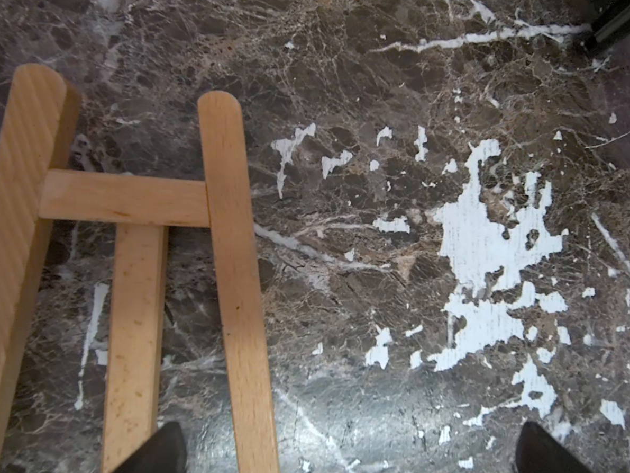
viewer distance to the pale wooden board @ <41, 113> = 14.0 cm
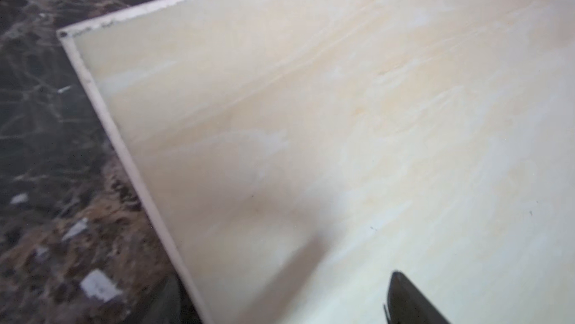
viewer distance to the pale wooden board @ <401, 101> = 13.6 cm
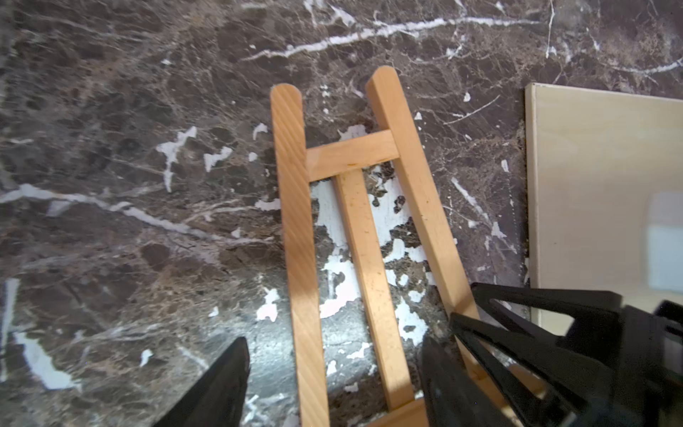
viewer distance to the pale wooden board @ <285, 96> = 14.3 cm
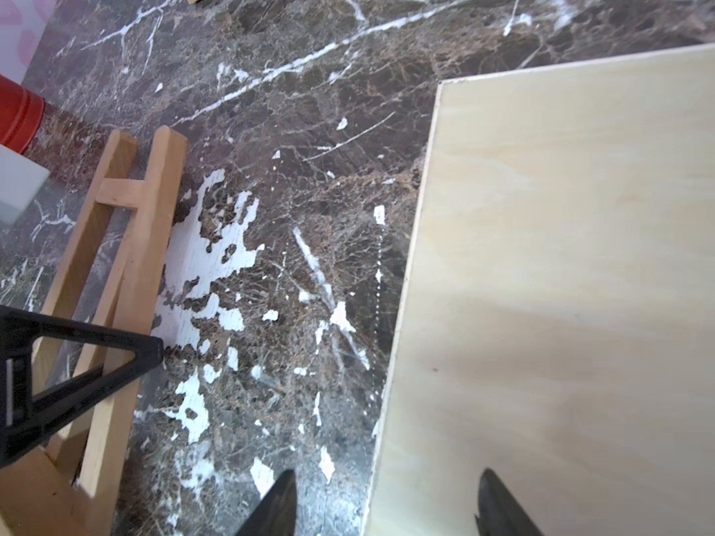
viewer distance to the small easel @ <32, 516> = 16.1 cm
